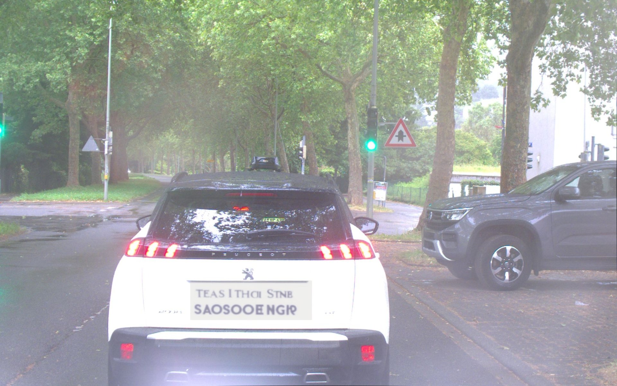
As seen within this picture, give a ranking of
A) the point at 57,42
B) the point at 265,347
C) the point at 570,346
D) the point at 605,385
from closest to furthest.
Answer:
the point at 265,347 → the point at 605,385 → the point at 570,346 → the point at 57,42

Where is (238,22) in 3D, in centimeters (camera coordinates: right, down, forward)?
(-292, -706, 4715)

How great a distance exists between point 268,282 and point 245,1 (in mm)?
40225

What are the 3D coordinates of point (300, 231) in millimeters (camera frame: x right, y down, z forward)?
(-33, 243, 6384)

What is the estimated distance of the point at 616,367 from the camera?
8.84 meters

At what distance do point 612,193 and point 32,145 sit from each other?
60.4 m

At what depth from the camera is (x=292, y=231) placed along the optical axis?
6.39 m

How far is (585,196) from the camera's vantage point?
14851 millimetres

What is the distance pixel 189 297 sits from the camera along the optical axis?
636 cm

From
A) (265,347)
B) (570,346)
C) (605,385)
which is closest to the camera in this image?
(265,347)

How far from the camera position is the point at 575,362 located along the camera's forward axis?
30.0 ft

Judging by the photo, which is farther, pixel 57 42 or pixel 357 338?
pixel 57 42

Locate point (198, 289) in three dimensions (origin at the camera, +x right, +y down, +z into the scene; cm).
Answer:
(-62, 57, 634)

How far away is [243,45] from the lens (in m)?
47.9

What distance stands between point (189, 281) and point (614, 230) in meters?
9.99

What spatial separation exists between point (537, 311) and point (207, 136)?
7.41 m

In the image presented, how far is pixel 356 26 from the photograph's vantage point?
35.5 meters

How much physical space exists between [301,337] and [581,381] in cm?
290

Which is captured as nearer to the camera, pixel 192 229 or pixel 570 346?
pixel 192 229

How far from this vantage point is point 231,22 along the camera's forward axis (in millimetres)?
45705

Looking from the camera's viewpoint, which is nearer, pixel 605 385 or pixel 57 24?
pixel 605 385

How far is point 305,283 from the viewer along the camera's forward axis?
20.8 ft

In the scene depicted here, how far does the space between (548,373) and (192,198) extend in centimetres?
361
